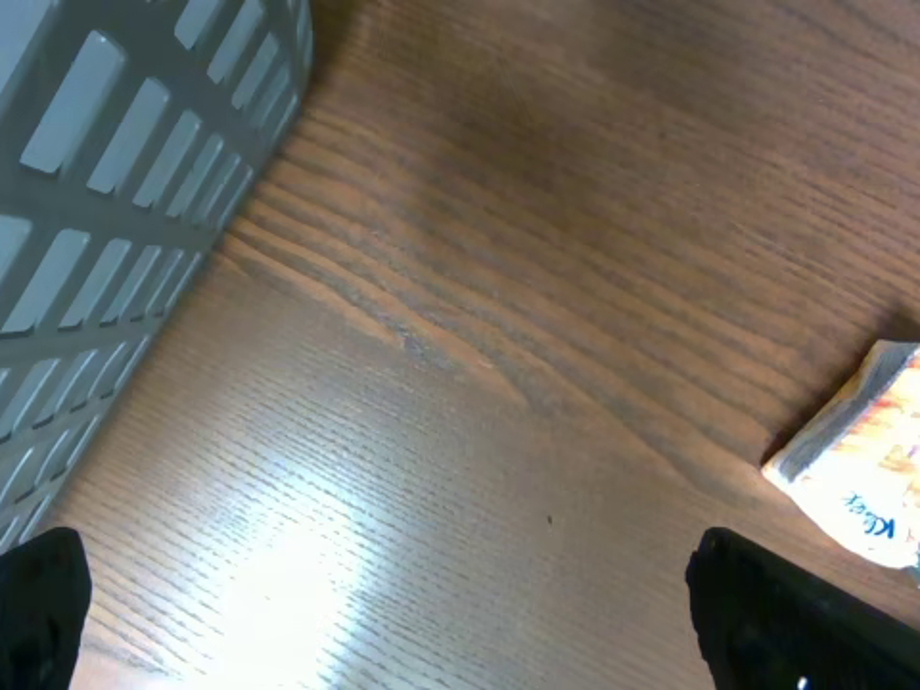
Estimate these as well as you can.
what's the forward distance to the grey basket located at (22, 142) from the fingertips along the approach axis
(A) 0.10 metres (B) 0.02 metres (C) 0.01 metres (D) 0.05 metres
D
how far sideways is the grey basket from the tool tip
(A) 0.07 metres left (B) 0.07 metres right
A
Am I supposed to move up or down in my camera frame to point at the grey basket?
(A) down (B) up
B
